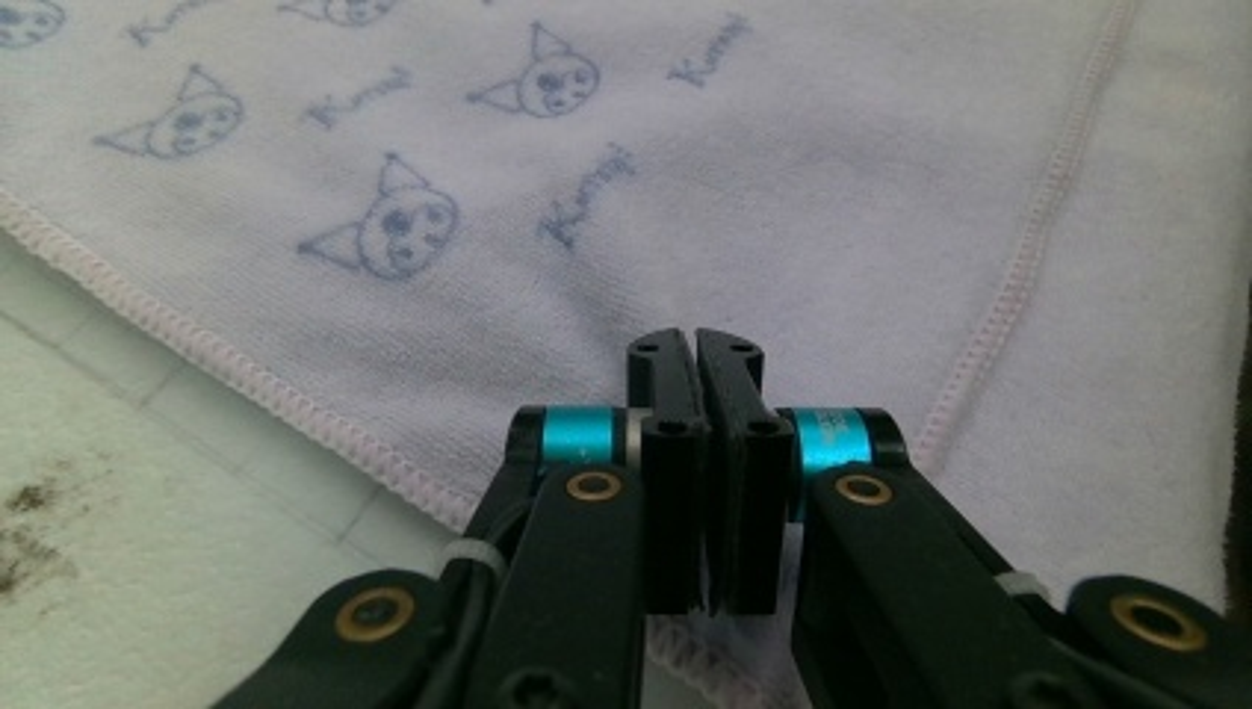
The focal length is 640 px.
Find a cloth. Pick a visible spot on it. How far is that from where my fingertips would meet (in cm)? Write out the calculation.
Where the fingertips would meet: at (680, 397), depth ≈ 11.4 cm
Cloth: at (397, 199), depth ≈ 12.9 cm
Ahead = object depth - fingertip depth = 12.9 - 11.4 = 1.5 cm
Right of the fingertips ≈ -5.6 cm
Down from the fingertips ≈ -3.9 cm
Distance = √(ahead² + right² + down²) = √(1.5² + (-5.6)² + (-3.9)²) = 7.0 cm
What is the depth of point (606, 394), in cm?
10.4
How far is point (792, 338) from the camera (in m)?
0.117
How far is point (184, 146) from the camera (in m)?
0.135
